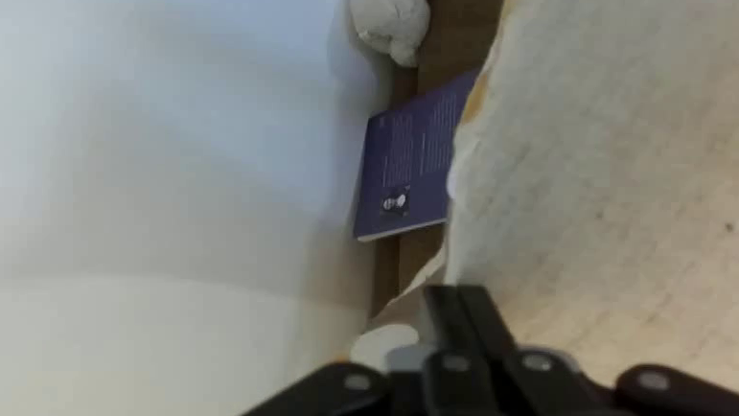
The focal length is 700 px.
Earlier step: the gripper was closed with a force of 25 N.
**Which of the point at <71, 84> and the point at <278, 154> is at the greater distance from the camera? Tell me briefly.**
I think the point at <278, 154>.

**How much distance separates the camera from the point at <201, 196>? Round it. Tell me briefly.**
69 cm, roughly.

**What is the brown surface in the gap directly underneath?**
The purple book.

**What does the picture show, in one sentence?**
A robot's dark gripper is over a narrow gap where a purple book and a crumpled white object lie between two pale surfaces.

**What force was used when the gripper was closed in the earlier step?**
The gripper was closed with a force of 25 N.

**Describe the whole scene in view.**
A purple book with lines of pale text lies on a brown surface, in a gap between a smooth white surface on the left and a speckled off-white surface on the right. A crumpled white object sits near the top of the gap. Dark gripper parts with round fasteners show along the bottom edge.

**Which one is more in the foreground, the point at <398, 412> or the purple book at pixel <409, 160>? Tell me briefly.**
It's the point at <398, 412>.

